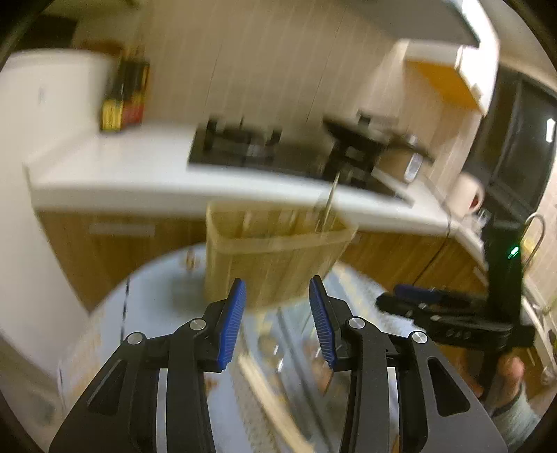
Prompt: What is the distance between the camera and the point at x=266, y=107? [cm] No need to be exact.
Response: Approximately 79 centimeters.

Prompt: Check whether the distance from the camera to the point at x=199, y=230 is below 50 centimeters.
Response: Yes.

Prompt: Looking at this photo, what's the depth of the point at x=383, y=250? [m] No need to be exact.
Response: Approximately 0.63 meters.

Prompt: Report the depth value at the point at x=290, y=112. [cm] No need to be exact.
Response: Approximately 83 centimeters.

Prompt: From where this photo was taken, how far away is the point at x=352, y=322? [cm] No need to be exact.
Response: Approximately 8 centimeters.

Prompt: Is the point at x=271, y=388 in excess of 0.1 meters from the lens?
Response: Yes.

